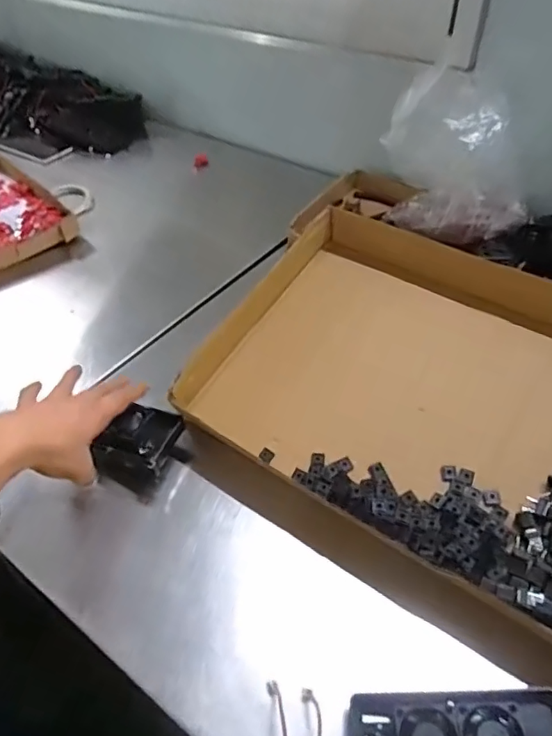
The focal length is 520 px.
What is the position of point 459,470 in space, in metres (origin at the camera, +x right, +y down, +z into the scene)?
(0.171, 0.095, 0.484)

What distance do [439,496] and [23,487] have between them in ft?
1.29

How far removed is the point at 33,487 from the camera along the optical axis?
0.51 metres

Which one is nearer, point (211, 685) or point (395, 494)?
point (211, 685)

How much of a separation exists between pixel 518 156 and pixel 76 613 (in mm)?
835

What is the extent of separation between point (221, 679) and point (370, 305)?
15.95 inches

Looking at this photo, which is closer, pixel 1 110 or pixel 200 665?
pixel 200 665

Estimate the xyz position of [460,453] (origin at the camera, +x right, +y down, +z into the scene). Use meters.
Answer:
(0.177, 0.082, 0.500)

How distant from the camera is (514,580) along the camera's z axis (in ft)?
1.38

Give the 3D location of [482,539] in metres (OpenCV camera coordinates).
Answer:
(0.176, 0.146, 0.444)

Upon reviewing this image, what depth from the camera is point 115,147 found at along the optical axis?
1045 millimetres

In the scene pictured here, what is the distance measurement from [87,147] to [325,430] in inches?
32.98

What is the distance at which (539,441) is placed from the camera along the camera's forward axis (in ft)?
1.62

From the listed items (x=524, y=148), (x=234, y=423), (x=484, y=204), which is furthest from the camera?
(x=524, y=148)

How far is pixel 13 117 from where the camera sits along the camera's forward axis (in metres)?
1.09

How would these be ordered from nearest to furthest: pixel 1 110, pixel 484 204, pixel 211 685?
pixel 211 685 → pixel 484 204 → pixel 1 110

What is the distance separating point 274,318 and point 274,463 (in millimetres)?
172

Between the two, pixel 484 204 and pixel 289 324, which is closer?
pixel 289 324

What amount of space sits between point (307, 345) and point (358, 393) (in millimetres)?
80

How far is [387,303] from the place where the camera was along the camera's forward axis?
0.61m

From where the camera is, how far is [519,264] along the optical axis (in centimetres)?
72.1

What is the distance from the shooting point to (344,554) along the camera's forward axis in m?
0.47

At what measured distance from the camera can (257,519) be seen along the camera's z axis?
48.4cm
